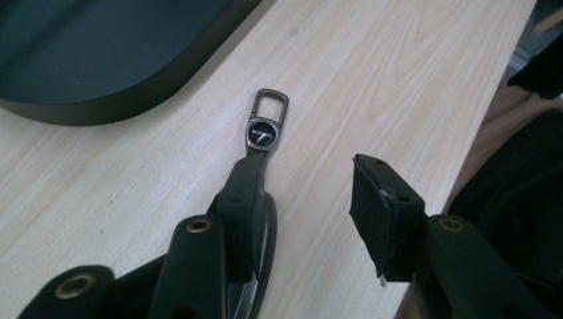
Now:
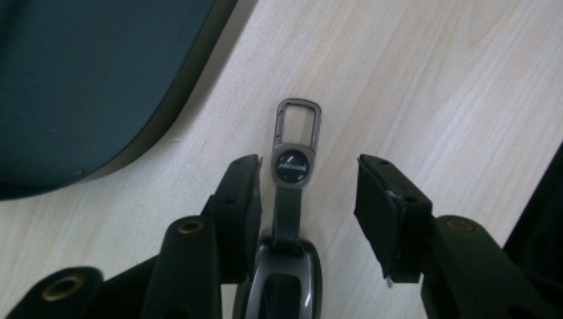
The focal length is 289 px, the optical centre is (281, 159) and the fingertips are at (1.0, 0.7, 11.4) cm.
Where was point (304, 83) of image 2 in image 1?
[278, 83]
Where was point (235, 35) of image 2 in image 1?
[232, 46]
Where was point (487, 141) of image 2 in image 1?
[414, 145]
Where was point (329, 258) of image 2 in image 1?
[286, 222]
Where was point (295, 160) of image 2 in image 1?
[265, 129]
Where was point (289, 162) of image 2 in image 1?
[260, 130]
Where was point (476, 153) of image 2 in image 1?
[405, 152]
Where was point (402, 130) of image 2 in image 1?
[349, 127]
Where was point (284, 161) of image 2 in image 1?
[256, 129]
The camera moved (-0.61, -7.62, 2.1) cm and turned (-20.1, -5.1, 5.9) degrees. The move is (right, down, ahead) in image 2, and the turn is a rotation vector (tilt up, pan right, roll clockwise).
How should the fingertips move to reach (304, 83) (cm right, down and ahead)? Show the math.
Same point in image 1: (278, 83)
Lens distortion: small
Corrected for the turn = (278, 83) rotated by (20.1, 5.1, -5.9) degrees = (291, -43)
Shift in y = -43 - 83 = -126 px
Pixels from centre = -43 - 159 = -202 px
Depth = (focal length * move down - pixels from centre * move ahead) / shift = (289 * (-7.62) - (-202) * 2.1) / (-126) = (-2202.18 - (-424.2)) / (-126) = -1777.98 / (-126) = 14.1 cm
Right of the camera = (x - centre x) * depth / focal length = (304 - 281) * 14.1 / 289 = 1.1 cm
Down from the camera = (y - centre y) * depth / focal length = (83 - 159) * 14.1 / 289 = -3.7 cm
Offset = (right, down, depth) - fingertips = (1.1, -3.7, 14.1) - (1.0, 0.7, 11.4) = (0.1, -4.4, 2.7) cm
Between the fingers? no
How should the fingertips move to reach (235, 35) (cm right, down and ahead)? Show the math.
Same point in image 1: (232, 46)
Lens distortion: small
Corrected for the turn = (232, 46) rotated by (20.1, 5.1, -5.9) degrees = (230, -87)
Shift in y = -87 - 35 = -122 px
Pixels from centre = -87 - 159 = -246 px
Depth = (focal length * move down - pixels from centre * move ahead) / shift = (289 * (-7.62) - (-246) * 2.1) / (-122) = (-2202.18 - (-516.6)) / (-122) = -1685.58 / (-122) = 13.8 cm
Right of the camera = (x - centre x) * depth / focal length = (235 - 281) * 13.8 / 289 = -2.2 cm
Down from the camera = (y - centre y) * depth / focal length = (35 - 159) * 13.8 / 289 = -5.9 cm
Offset = (right, down, depth) - fingertips = (-2.2, -5.9, 13.8) - (1.0, 0.7, 11.4) = (-3.2, -6.6, 2.4) cm
Between the fingers? no
